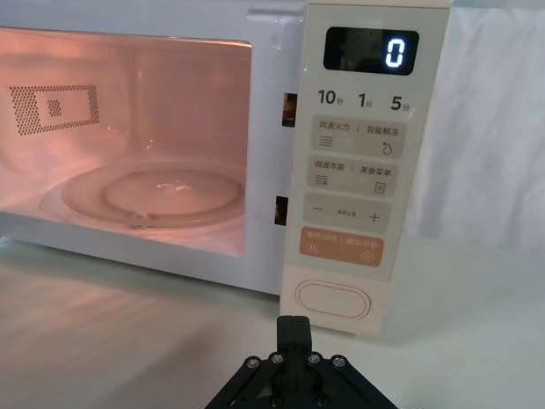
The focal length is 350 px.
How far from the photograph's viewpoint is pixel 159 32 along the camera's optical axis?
8.96 inches

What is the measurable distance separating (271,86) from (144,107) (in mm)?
407

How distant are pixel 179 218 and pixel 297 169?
0.571 ft

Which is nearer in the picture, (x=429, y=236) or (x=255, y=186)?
(x=255, y=186)

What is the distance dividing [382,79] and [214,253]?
7.72 inches

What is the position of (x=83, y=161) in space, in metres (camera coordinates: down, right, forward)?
(-0.060, -0.264, 0.484)

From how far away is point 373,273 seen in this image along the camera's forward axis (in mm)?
247

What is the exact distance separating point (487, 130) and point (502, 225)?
149 millimetres

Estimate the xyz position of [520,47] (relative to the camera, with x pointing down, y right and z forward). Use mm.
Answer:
(-201, 317, 436)

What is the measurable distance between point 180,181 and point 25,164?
17.8 centimetres

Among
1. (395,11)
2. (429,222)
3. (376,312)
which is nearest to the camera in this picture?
(395,11)

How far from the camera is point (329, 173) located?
0.230m

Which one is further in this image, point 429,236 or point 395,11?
point 429,236

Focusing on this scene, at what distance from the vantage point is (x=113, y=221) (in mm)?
348

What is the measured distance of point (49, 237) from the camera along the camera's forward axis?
1.146 ft

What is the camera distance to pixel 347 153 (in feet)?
0.730

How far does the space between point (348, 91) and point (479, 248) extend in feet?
1.188

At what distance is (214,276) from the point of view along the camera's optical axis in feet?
1.034

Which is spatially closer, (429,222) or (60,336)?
(60,336)

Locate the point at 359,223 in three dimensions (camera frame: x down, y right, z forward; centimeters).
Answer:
(1.3, 5.9, 23.7)

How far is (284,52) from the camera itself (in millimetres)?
212

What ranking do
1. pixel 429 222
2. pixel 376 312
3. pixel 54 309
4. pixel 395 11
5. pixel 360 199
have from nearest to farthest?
pixel 395 11 < pixel 360 199 < pixel 376 312 < pixel 54 309 < pixel 429 222

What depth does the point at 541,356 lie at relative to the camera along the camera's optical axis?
280mm
